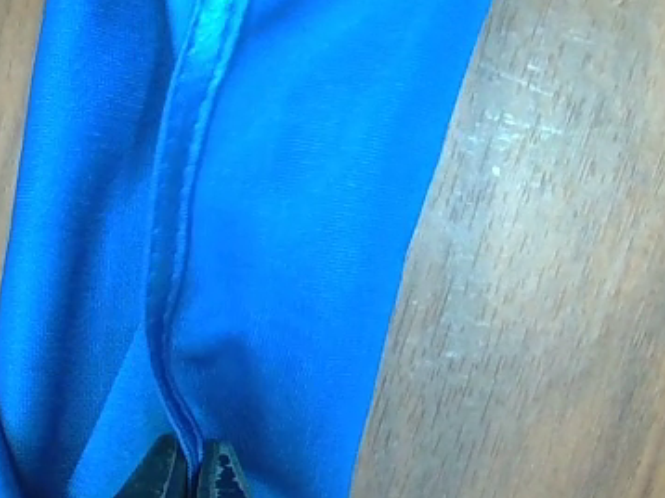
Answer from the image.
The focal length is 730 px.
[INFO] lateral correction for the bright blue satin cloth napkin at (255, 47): right
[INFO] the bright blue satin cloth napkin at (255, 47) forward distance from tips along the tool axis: 5 cm
